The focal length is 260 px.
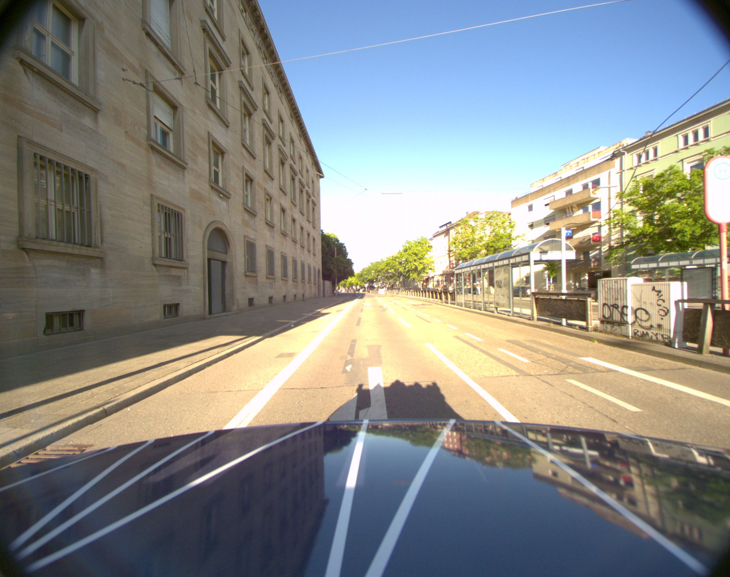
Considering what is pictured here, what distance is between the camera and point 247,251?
51.9 feet

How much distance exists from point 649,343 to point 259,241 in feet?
61.4

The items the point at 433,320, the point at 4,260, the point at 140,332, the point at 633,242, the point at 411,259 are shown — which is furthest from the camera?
the point at 411,259

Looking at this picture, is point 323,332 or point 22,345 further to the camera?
point 323,332

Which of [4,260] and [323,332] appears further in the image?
[323,332]

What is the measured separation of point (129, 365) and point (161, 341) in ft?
8.12

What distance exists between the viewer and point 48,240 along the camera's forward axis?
6159 mm

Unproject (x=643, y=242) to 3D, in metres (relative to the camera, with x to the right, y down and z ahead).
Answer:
(24.29, -4.29, 22.51)

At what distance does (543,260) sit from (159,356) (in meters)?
12.3

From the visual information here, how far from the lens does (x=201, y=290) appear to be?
1152 centimetres

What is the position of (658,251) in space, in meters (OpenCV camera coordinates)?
(24.18, -3.27, 21.25)

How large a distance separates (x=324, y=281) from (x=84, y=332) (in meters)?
42.0

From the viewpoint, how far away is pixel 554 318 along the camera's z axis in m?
8.44

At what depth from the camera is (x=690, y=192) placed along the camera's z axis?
18.6 meters

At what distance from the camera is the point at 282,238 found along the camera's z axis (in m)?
22.5

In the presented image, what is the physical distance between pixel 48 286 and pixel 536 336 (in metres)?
12.9

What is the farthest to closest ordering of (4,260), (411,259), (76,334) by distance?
1. (411,259)
2. (76,334)
3. (4,260)

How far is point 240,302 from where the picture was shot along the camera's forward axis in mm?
14938

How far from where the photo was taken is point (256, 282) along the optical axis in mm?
17226

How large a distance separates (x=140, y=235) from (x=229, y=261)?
5.65 metres

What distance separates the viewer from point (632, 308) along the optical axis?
5956 mm

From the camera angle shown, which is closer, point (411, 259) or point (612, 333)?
point (612, 333)

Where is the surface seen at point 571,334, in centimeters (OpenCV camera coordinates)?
(597, 126, 747)
